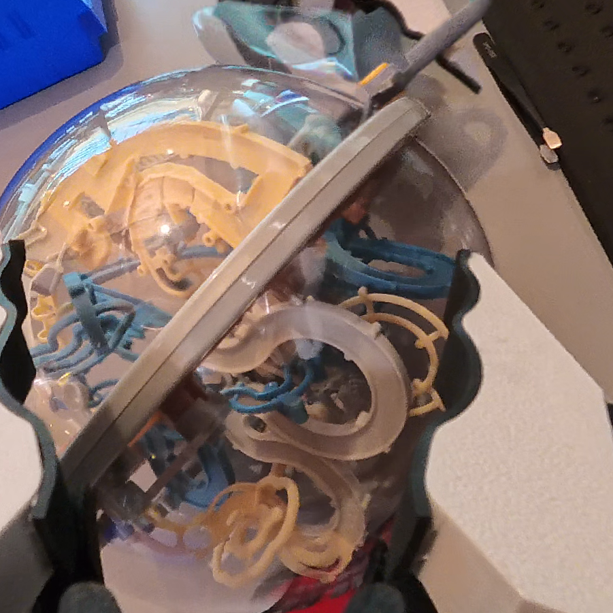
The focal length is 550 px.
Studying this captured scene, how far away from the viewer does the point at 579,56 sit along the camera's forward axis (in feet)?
1.134

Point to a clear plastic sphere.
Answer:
[221,287]

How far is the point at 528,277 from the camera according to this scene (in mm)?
315

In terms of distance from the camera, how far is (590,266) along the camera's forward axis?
312mm

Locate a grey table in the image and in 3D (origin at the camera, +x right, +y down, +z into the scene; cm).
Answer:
[588,329], at (13.7, 1.2, 29.8)

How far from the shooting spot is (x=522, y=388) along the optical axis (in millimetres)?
92

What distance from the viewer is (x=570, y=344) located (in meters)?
0.296
